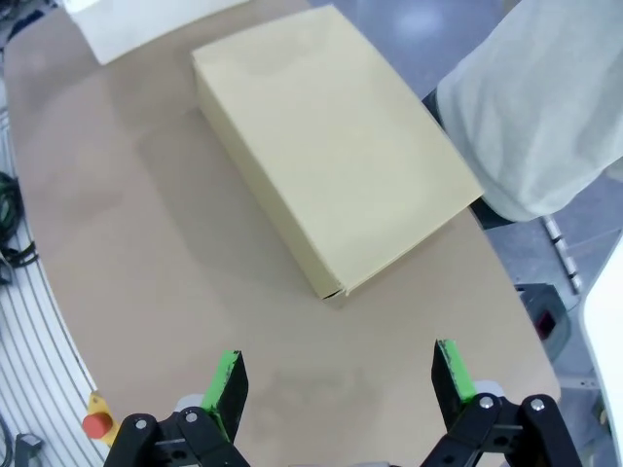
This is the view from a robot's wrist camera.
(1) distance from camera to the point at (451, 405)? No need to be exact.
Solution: About 10cm.
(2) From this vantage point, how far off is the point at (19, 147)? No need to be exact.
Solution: About 45cm.
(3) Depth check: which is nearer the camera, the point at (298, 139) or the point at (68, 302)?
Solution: The point at (298, 139).
